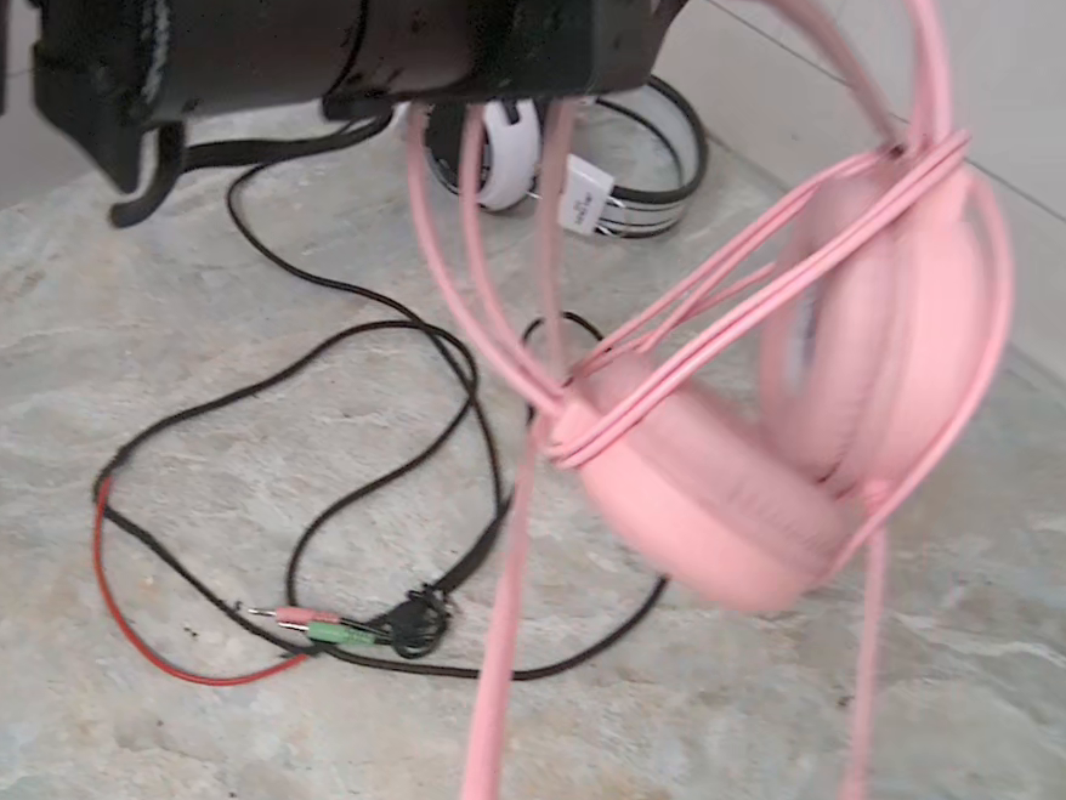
- the pink ear cup near <732, 523> width estimate: 5 centimeters.
- the pink ear cup near <732, 523> max extent: 7 centimeters.
